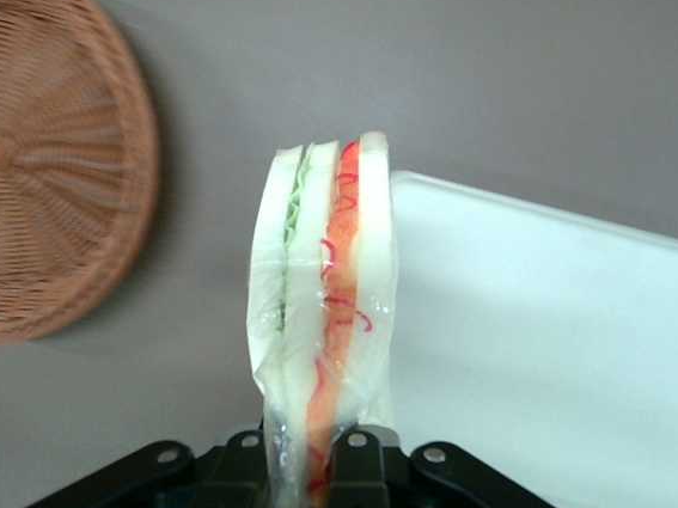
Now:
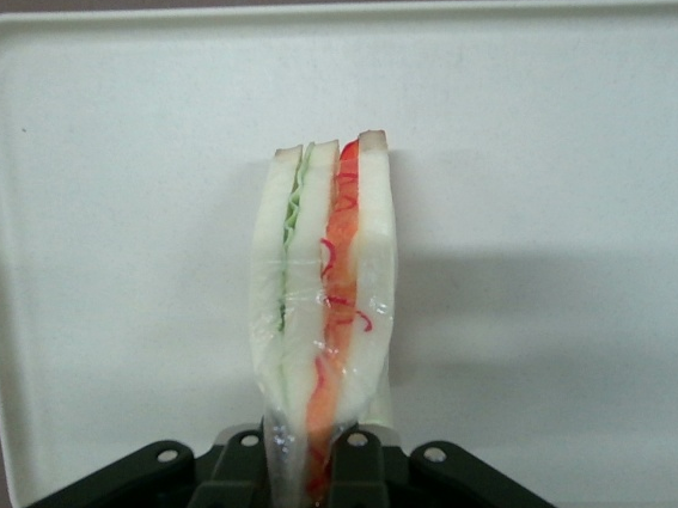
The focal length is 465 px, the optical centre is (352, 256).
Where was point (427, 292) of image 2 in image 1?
[581, 374]
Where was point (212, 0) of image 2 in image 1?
[519, 189]
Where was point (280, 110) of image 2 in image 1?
[536, 257]
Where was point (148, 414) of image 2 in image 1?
[399, 401]
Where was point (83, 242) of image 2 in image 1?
[400, 295]
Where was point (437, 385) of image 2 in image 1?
[569, 427]
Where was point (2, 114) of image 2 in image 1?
hidden
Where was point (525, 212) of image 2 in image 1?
[648, 346]
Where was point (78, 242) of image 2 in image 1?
[397, 295]
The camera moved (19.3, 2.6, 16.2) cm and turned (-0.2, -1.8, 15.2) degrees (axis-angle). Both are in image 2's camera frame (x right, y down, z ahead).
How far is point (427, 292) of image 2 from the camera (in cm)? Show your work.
Match in image 1: (581, 374)
Lens distortion: small
Corrected for the turn = (581, 374) rotated by (0.2, 1.8, -15.2) degrees = (622, 307)
Shift in x = 622 - 427 = 195 px
Pixels from centre = 622 - 352 = 270 px
Depth = (focal length * move right - pixels from centre * move ahead) / shift = (465 * 19.3 - 270 * 16.2) / 195 = (8974.5 - 4374) / 195 = 4600.5 / 195 = 23.6 cm
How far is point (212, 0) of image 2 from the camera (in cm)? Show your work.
Match in image 1: (519, 189)
Lens distortion: small
Corrected for the turn = (519, 189) rotated by (0.2, 1.8, -15.2) degrees = (512, 143)
Shift in x = 512 - 212 = 300 px
Pixels from centre = 512 - 352 = 160 px
Depth = (focal length * move right - pixels from centre * move ahead) / shift = (465 * 19.3 - 160 * 16.2) / 300 = (8974.5 - 2592) / 300 = 6382.5 / 300 = 21.3 cm
